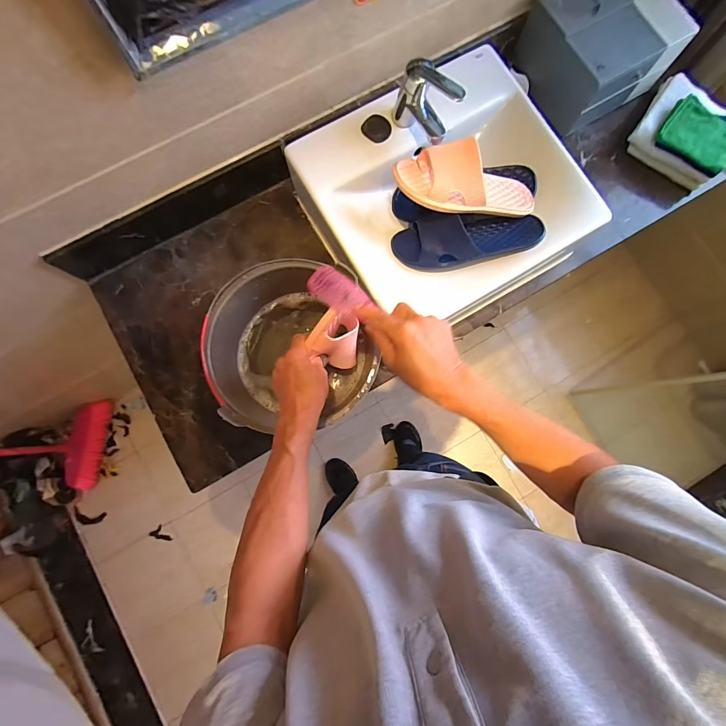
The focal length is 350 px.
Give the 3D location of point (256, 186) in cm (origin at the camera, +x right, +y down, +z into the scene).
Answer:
(-22.4, -37.4, 75.8)

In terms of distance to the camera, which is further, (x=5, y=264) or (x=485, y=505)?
(x=5, y=264)

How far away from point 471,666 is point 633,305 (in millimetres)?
1516

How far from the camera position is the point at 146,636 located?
1.292m

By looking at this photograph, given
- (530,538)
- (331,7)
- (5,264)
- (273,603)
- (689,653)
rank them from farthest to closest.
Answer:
(5,264) → (331,7) → (273,603) → (530,538) → (689,653)

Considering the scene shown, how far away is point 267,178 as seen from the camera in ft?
2.487

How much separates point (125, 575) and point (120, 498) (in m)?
0.290

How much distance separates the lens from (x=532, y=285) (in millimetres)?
747

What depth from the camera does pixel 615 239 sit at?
0.742 meters

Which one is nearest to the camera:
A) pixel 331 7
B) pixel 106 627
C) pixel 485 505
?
pixel 485 505

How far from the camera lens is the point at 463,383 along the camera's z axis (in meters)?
0.412

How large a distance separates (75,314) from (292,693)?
1398mm

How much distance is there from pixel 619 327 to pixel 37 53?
5.532ft

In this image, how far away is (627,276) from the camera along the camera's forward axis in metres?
1.272

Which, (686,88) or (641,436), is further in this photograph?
(641,436)

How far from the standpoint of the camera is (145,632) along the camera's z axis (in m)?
1.299

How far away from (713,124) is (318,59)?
74.4 centimetres

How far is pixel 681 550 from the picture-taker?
227 mm

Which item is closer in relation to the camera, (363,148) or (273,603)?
(273,603)

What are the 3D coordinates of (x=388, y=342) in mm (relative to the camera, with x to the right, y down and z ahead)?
(32, -25, 435)

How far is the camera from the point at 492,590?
223 millimetres

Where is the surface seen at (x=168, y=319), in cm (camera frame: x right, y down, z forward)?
(-41.4, -9.3, 76.7)

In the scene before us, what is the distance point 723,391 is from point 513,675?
1.638 meters
